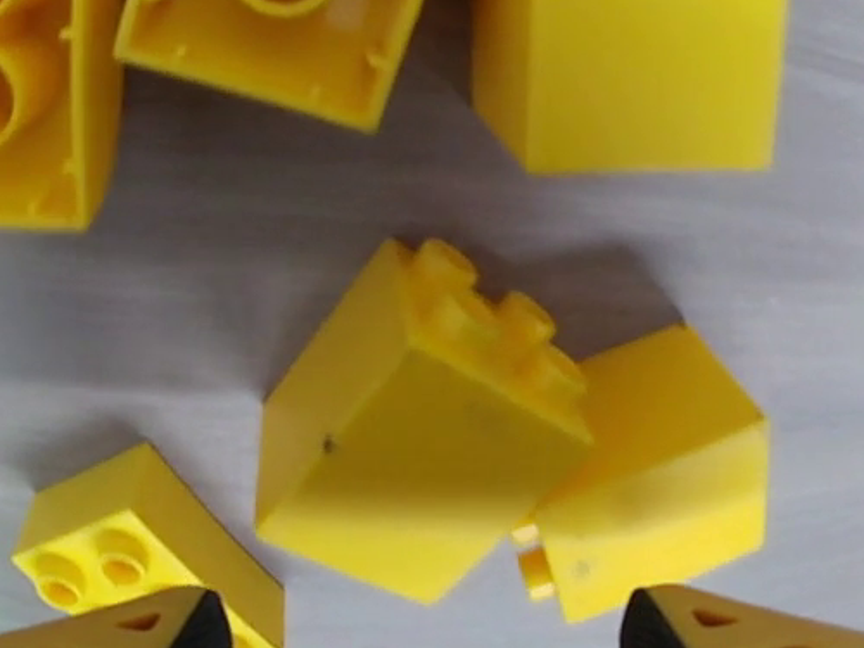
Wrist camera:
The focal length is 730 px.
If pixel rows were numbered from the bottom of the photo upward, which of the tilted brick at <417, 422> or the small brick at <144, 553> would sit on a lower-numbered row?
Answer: The small brick
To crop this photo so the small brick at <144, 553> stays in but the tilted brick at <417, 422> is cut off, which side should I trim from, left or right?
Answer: Right
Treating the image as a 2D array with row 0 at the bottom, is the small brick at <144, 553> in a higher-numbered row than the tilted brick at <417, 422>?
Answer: No
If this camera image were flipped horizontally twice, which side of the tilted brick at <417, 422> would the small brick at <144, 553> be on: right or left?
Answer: Left
